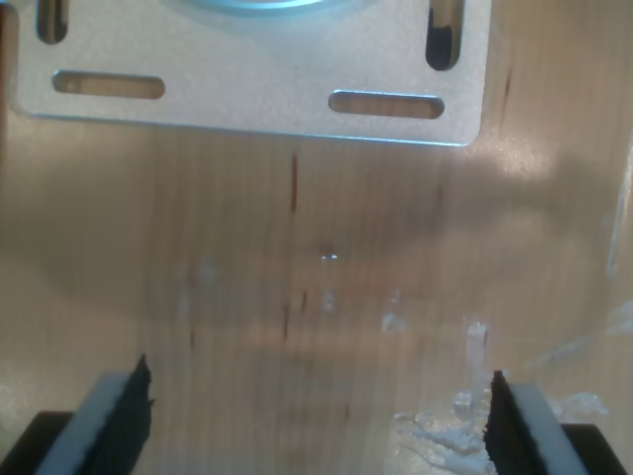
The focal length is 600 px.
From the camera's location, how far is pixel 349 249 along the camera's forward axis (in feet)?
0.575

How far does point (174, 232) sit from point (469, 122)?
9.0 cm

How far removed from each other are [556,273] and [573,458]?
3.57 inches

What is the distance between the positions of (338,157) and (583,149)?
0.069 metres

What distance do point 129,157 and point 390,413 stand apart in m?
0.107

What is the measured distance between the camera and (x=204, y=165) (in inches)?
6.88

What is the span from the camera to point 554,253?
17.3 centimetres

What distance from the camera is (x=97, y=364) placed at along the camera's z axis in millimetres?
182

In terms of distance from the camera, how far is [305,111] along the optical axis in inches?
6.58

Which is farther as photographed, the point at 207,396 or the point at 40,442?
the point at 207,396

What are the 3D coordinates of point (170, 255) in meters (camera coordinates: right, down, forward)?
(-0.045, 0.006, 0.178)

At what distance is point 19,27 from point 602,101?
0.536 ft

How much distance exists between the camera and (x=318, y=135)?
0.551ft

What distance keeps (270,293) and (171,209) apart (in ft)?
0.125

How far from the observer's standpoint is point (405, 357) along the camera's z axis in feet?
0.582

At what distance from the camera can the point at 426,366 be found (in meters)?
0.177

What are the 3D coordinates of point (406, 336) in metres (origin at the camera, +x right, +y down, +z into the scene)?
(0.024, 0.030, 0.177)

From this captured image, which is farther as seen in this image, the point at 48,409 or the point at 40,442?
the point at 48,409

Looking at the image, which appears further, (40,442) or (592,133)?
(592,133)

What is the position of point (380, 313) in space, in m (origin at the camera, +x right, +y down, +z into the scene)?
(0.017, 0.023, 0.177)

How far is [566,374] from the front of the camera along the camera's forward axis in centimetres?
17.6
